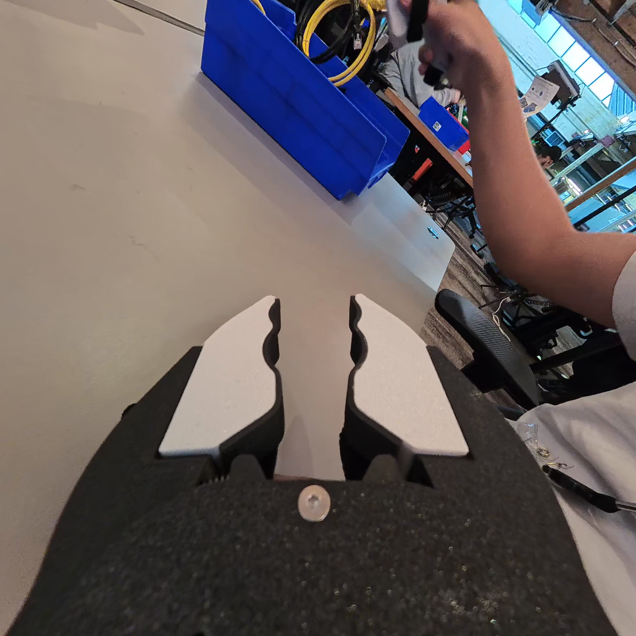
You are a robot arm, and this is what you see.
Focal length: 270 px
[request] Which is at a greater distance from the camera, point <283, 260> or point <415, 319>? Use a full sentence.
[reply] Of point <283, 260> and point <415, 319>, the more remote from the camera is point <415, 319>.
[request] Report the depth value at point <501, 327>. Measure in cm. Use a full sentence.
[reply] The camera sees point <501, 327> at a depth of 262.1 centimeters.
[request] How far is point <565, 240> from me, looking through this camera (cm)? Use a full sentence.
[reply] From the viewpoint of this photo, point <565, 240> is 34.2 centimeters away.
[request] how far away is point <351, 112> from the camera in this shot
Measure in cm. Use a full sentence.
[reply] Point <351, 112> lies at roughly 32.5 centimeters from the camera.
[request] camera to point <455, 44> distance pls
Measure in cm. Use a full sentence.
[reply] Along the camera's viewing axis, point <455, 44> is 34.7 centimeters out.
